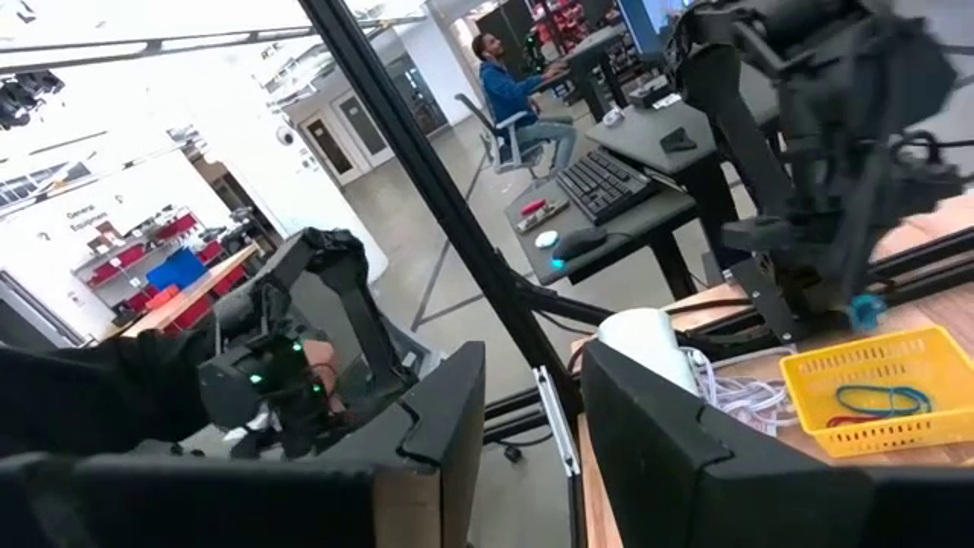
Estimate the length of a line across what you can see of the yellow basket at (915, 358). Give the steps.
Physical size ≈ 12.0 cm
Edges: (872, 338), (891, 449)
Size in pixels = sqrt((891 - 872)^2 + (449 - 338)^2) = 113 px
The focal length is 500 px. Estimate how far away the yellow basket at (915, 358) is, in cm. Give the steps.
Distance = focal length * physical size / size in pixels = 500 * 12.0 / 113 = 53.1 cm
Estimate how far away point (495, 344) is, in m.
2.744
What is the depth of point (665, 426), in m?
0.066
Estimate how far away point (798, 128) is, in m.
0.397
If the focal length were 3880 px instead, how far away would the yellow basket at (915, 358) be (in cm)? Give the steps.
Distance = focal length * physical size / size in pixels = 3880 * 12.0 / 113 = 412.0 cm
